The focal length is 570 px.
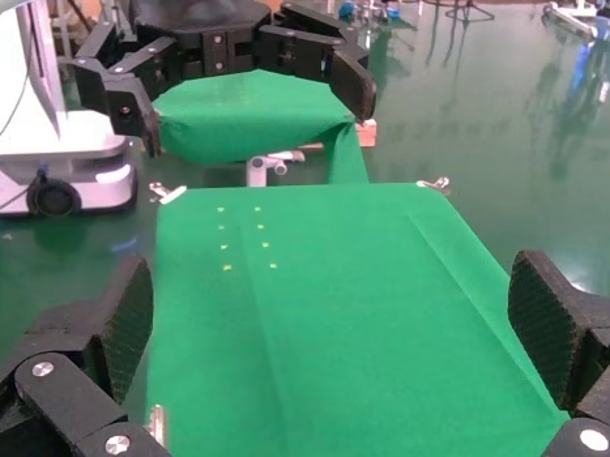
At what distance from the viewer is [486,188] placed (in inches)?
91.49

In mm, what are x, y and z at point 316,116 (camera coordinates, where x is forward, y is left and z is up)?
(1503, -30, 293)

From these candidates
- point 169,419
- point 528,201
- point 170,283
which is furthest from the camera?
point 528,201

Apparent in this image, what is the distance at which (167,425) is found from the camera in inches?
25.62

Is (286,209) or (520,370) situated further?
(286,209)

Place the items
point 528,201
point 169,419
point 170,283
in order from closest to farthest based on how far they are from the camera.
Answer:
point 169,419 → point 170,283 → point 528,201

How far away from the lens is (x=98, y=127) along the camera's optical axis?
2.046 metres

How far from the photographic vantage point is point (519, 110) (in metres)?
3.011

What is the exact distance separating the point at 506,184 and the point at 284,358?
184.6cm

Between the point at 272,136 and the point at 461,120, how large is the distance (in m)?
1.684

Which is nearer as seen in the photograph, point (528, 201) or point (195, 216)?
point (195, 216)

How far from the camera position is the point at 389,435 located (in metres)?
0.649

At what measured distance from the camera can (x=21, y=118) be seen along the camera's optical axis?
1.854m

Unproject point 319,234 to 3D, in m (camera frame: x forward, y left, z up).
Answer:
(1.005, -0.025, -0.011)

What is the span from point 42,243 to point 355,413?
1460 millimetres

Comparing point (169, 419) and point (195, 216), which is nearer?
point (169, 419)

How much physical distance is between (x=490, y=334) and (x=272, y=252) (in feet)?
1.210

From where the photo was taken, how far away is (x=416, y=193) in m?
1.132

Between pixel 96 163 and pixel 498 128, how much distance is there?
1.907 metres

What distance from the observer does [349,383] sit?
0.714 metres

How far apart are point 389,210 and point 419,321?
0.310 m

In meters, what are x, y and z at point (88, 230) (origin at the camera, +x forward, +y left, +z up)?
(1.866, 0.715, -0.007)

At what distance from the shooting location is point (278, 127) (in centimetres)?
149.5
